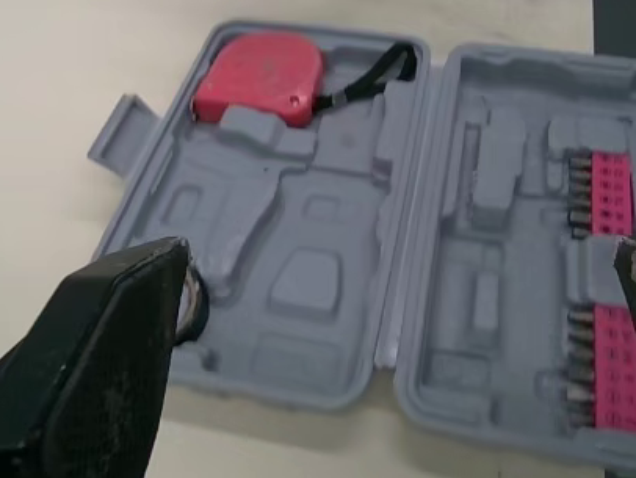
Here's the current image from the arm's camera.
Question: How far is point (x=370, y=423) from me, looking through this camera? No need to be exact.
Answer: 9in

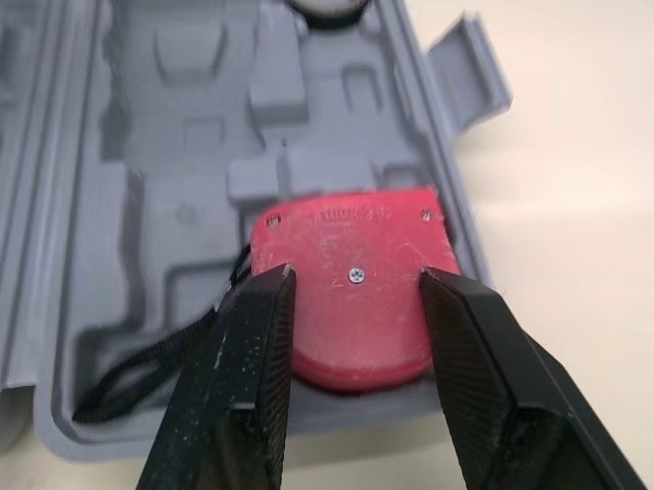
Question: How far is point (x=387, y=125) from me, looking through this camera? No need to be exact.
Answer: 6in

